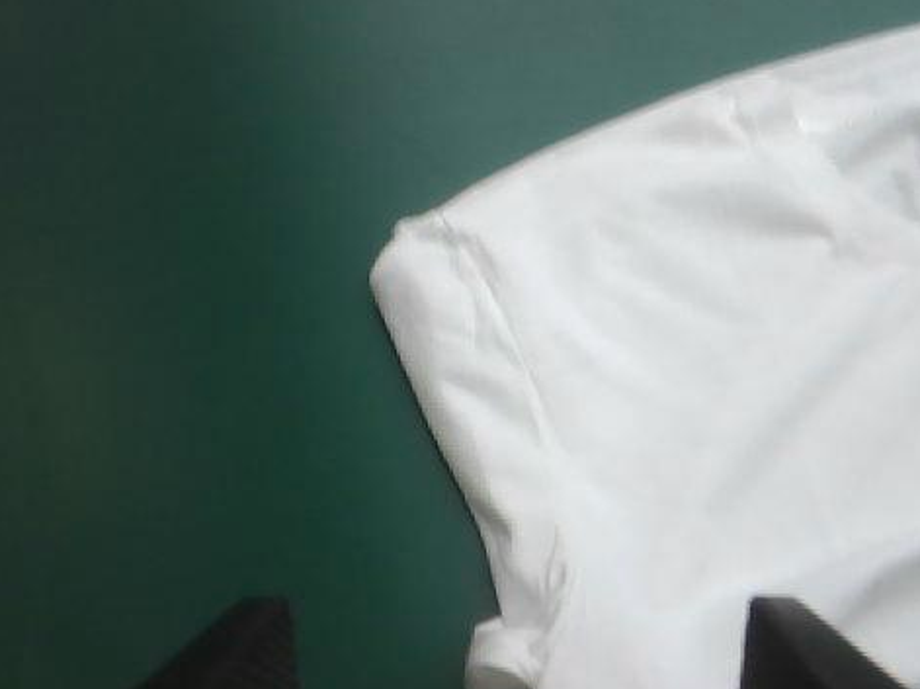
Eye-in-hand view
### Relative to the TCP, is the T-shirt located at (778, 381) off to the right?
Yes.

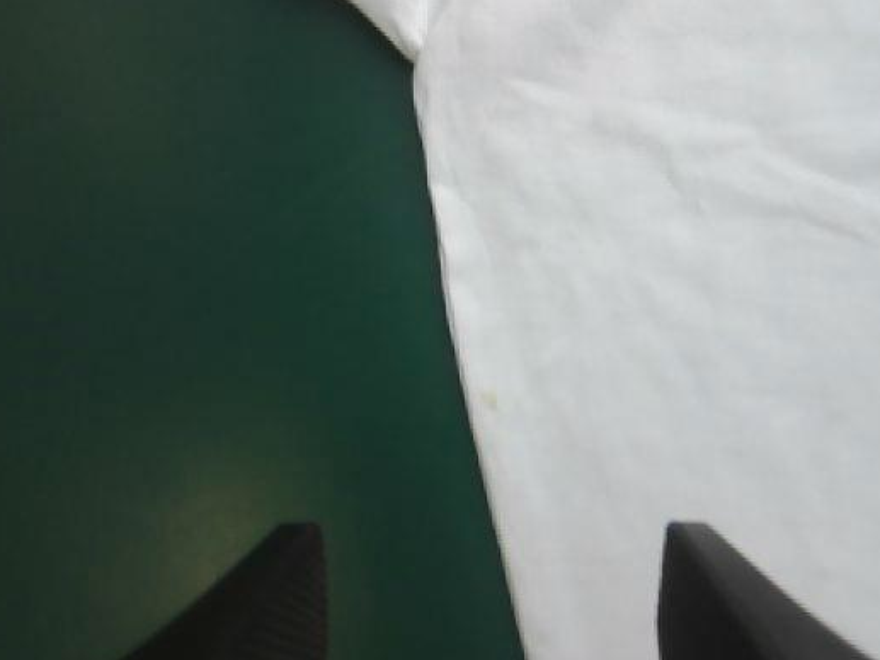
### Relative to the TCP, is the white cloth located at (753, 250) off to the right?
Yes.

